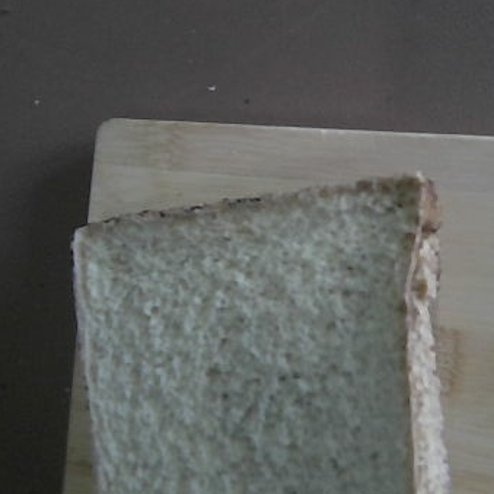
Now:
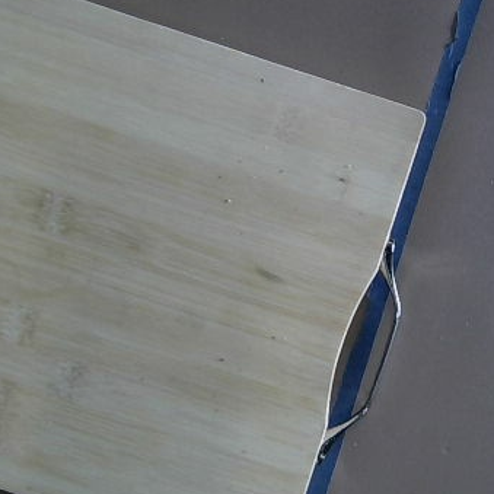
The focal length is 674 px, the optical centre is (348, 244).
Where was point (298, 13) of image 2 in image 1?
out of view
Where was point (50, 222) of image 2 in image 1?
out of view
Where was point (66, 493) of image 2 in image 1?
out of view
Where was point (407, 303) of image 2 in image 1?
out of view
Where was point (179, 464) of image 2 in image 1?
out of view
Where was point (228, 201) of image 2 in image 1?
out of view
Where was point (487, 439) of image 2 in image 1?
out of view
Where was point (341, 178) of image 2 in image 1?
out of view
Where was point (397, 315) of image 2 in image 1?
out of view
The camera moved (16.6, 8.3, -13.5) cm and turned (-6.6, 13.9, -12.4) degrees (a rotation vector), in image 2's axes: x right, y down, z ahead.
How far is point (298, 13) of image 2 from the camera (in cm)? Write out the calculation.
In image 1: out of view, so can't triangulate
Estimated depth: about 34.2 cm
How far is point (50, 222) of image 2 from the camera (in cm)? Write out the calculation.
In image 1: out of view, so can't triangulate
Estimated depth: about 33.2 cm
